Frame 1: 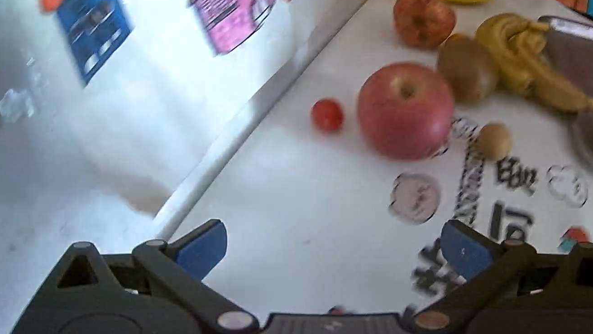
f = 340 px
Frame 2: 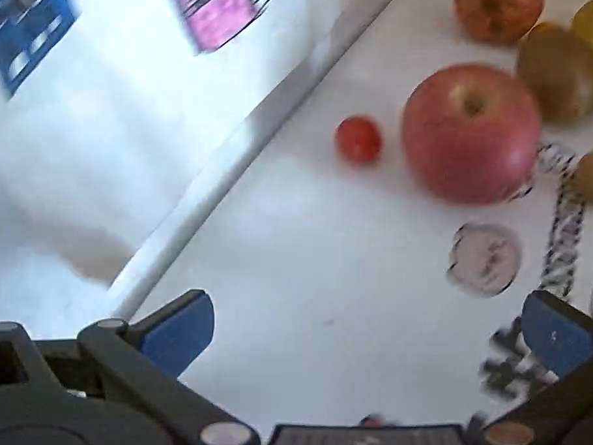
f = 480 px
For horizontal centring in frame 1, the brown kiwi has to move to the left.
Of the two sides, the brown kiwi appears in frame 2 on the right.
